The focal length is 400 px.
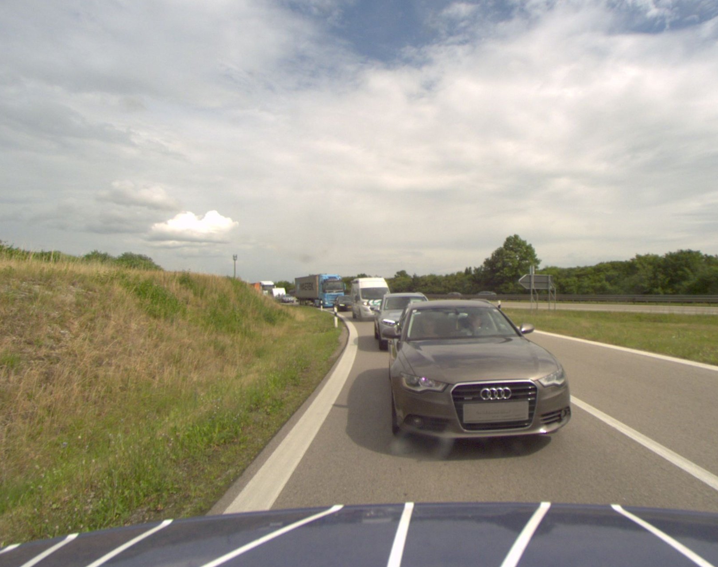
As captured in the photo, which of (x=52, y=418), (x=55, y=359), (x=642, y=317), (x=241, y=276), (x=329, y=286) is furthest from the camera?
(x=329, y=286)

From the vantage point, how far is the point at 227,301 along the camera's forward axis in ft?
68.0

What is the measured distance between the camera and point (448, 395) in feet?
11.5

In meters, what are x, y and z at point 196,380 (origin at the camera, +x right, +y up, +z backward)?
(-3.74, -2.31, -10.04)

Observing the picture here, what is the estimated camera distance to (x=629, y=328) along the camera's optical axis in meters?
17.8

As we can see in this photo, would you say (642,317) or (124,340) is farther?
(642,317)

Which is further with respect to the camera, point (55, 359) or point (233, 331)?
point (233, 331)

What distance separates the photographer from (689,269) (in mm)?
46389

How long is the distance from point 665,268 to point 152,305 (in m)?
59.1

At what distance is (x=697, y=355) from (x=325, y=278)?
40001mm

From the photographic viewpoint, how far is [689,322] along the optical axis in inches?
777

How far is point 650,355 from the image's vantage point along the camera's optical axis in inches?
348

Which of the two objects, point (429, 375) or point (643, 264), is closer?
point (429, 375)

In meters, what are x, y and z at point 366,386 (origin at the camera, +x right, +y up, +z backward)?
(0.18, -1.91, -7.42)

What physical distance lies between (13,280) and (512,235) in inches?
2978

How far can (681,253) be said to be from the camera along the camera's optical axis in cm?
4864

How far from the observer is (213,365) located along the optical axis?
11236 millimetres

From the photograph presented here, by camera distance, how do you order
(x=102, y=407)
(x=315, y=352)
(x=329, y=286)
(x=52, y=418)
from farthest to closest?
(x=329, y=286) → (x=315, y=352) → (x=102, y=407) → (x=52, y=418)

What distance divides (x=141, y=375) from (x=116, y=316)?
3147mm

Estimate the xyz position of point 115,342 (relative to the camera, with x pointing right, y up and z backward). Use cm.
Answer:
(-545, -139, -999)

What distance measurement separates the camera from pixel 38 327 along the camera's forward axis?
29.0 feet

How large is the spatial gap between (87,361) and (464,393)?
7.81m

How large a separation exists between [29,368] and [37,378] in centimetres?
34
